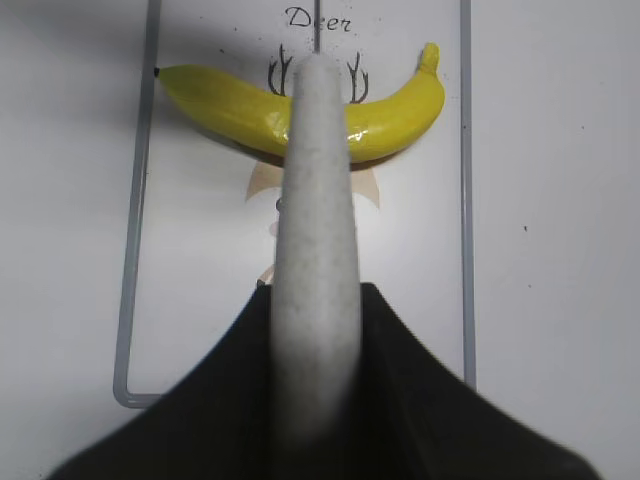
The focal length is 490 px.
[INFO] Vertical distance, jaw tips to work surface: 20cm.
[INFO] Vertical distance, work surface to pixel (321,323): 23cm.
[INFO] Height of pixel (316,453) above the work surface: 23cm.
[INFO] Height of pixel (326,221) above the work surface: 22cm.
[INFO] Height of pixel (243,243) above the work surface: 0cm.
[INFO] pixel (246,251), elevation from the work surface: 0cm.
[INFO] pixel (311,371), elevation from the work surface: 23cm.
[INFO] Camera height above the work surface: 32cm.
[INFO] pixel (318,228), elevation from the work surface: 22cm.
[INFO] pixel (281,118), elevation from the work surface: 3cm.
